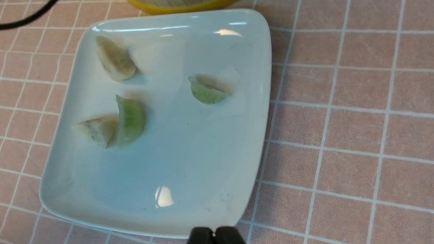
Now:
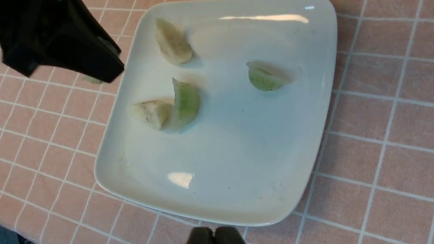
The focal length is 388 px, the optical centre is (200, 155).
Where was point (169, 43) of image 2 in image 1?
[111, 61]
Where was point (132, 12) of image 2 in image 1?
[74, 30]
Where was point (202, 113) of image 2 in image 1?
[148, 128]
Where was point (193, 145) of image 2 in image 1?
[140, 161]
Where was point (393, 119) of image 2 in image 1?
[328, 125]
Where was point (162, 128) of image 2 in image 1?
[108, 145]
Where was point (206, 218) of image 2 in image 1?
[158, 233]
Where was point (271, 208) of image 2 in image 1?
[219, 219]
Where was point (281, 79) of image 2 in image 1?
[223, 91]
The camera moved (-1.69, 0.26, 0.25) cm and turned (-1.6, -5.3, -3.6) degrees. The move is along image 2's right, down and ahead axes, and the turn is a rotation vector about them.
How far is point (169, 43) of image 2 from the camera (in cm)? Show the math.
Same point in image 1: (111, 61)
Lens distortion: small
With the camera's turn undone = (111, 61) rotated by (1.6, 5.3, 3.6) degrees = (154, 47)
Parallax in x = 154 - 169 = -15 px
Pixels from centre = 154 - 200 = -46 px
Depth = (focal length * move right - pixels from centre * move ahead) / parallax = (388 * (-1.69) - (-46) * 0.25) / (-15) = (-655.72 - (-11.5)) / (-15) = -644.22 / (-15) = 42.9 cm
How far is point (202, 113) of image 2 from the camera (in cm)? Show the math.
Same point in image 1: (148, 128)
Lens distortion: small
With the camera's turn undone = (148, 128) rotated by (1.6, 5.3, 3.6) degrees = (186, 115)
Parallax in x = 186 - 202 = -16 px
Pixels from centre = 186 - 200 = -14 px
Depth = (focal length * move right - pixels from centre * move ahead) / parallax = (388 * (-1.69) - (-14) * 0.25) / (-16) = (-655.72 - (-3.5)) / (-16) = -652.22 / (-16) = 40.8 cm
